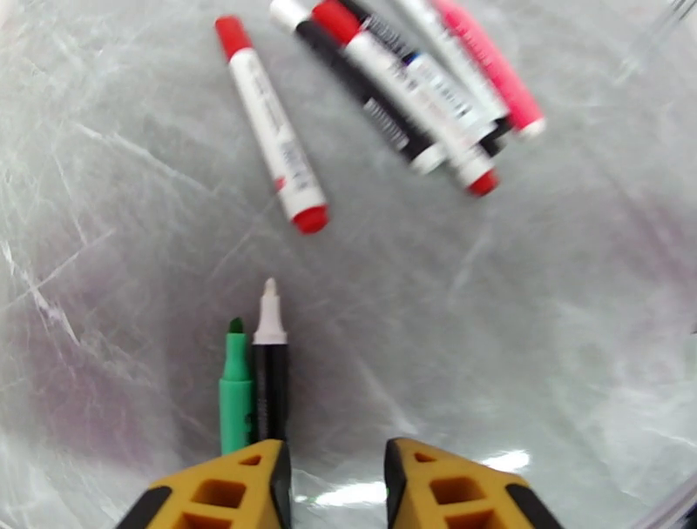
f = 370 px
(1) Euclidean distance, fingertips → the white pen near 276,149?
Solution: 12.3 cm from the fingertips.
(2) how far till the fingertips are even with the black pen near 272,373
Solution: 4.9 cm along the approach axis.
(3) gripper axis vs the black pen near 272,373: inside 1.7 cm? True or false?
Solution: false
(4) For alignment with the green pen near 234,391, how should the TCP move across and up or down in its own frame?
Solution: Go 4.5 cm left and 2.1 cm down.
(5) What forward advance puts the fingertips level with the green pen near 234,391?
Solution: Close to 4.3 cm.
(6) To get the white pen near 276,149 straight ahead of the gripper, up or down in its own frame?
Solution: Move up.
